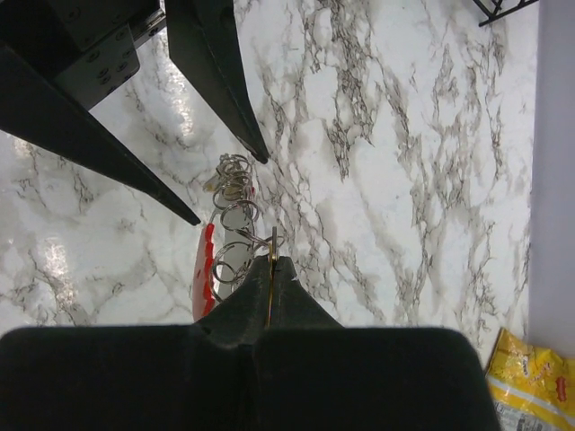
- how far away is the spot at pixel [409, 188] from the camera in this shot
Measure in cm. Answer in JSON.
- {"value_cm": 44.7}
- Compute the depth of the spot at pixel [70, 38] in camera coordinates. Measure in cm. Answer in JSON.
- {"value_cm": 13.1}
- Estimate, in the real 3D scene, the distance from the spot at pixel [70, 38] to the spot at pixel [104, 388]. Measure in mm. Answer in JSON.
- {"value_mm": 145}
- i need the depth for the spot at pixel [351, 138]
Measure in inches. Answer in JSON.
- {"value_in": 16.0}
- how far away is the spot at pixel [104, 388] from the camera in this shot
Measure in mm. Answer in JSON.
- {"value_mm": 31}
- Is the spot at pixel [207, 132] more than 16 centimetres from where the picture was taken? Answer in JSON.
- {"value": true}
